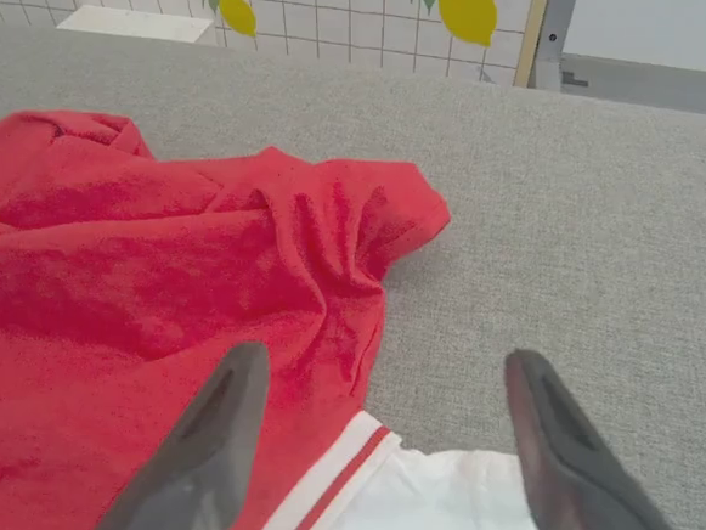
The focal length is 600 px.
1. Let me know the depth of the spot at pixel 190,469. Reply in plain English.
In this image, the depth of the spot at pixel 190,469 is roughly 3.0 in.
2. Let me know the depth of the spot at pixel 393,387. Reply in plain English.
In this image, the depth of the spot at pixel 393,387 is roughly 8.3 in.
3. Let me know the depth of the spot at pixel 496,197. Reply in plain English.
In this image, the depth of the spot at pixel 496,197 is roughly 11.6 in.
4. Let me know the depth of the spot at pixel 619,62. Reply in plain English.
In this image, the depth of the spot at pixel 619,62 is roughly 40.7 in.
